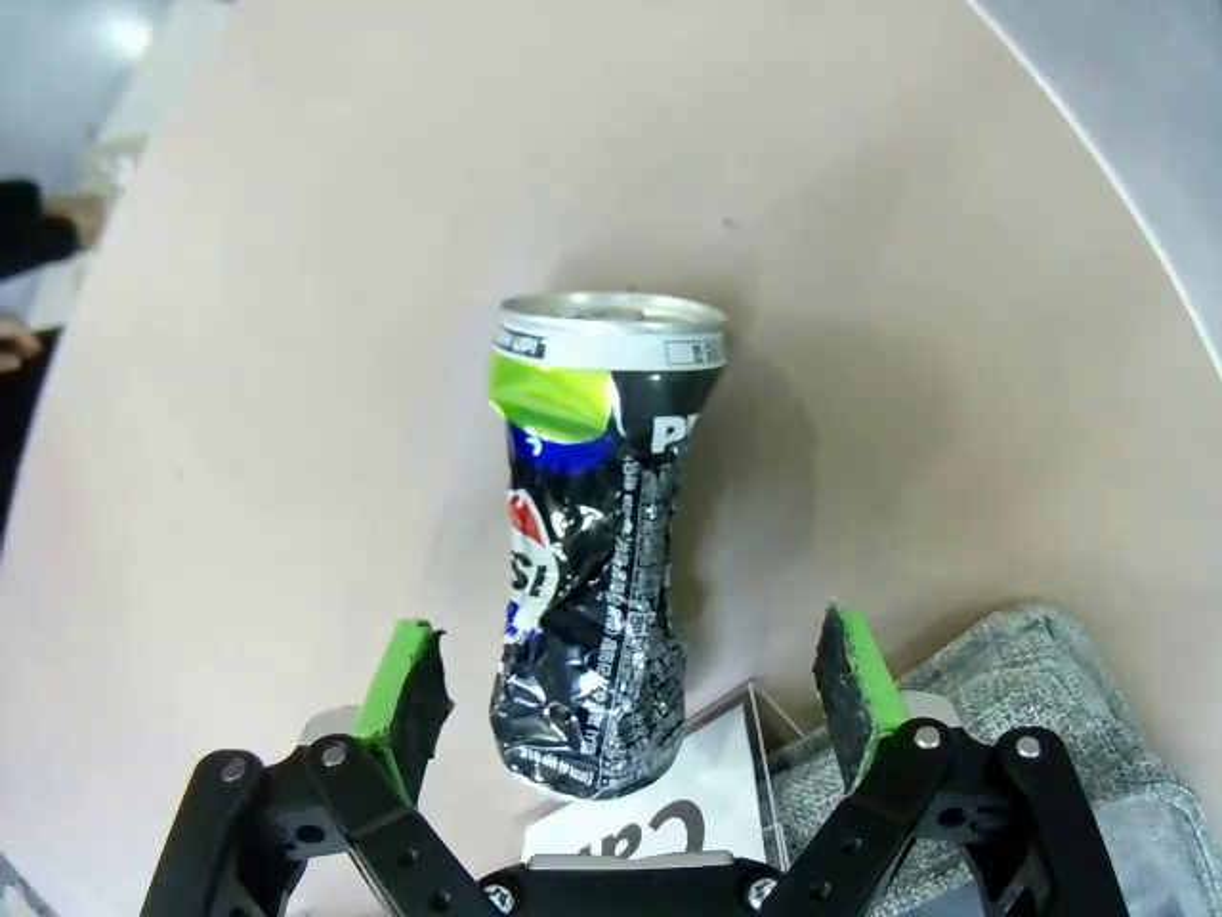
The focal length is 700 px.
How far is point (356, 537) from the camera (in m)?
0.238
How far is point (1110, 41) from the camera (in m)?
0.133
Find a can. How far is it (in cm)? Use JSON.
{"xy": [600, 381], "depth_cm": 14.4}
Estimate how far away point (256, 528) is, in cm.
25.0
